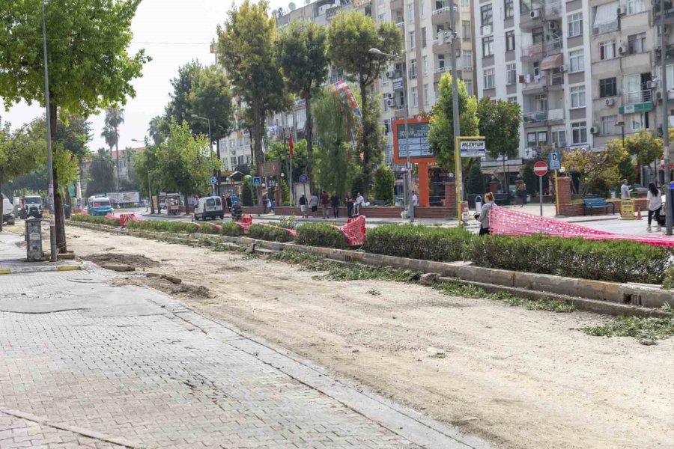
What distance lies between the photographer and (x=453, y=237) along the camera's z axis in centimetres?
1526

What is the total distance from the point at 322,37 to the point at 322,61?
73.6 inches

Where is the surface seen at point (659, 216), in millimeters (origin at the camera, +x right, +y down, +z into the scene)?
(10773, -263, 25641)

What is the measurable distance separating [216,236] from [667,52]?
114ft

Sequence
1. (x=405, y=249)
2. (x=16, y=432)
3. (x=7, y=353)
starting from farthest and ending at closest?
(x=405, y=249), (x=7, y=353), (x=16, y=432)

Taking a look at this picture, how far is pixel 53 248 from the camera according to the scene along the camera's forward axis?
2119 centimetres

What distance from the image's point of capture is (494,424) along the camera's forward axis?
578 cm

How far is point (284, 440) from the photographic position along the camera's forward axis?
5.41 meters

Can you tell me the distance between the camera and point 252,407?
6.27 meters

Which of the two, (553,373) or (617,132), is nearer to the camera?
(553,373)

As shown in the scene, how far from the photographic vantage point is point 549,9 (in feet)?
190

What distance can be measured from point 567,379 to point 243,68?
5577cm

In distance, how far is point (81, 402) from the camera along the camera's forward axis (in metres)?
6.49

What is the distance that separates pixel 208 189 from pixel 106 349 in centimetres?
6642

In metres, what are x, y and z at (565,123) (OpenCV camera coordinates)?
(17.12, -7.62, 57.59)

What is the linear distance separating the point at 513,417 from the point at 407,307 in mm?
5983

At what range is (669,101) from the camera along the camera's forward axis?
4884 cm

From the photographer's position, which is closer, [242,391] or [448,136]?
[242,391]

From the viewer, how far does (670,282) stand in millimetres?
9867

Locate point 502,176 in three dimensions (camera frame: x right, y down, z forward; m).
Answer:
(13.75, -4.01, 63.62)

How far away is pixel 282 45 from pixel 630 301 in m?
49.9

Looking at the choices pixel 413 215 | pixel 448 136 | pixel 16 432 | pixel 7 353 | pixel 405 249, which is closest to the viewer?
pixel 16 432

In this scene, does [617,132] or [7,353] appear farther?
[617,132]
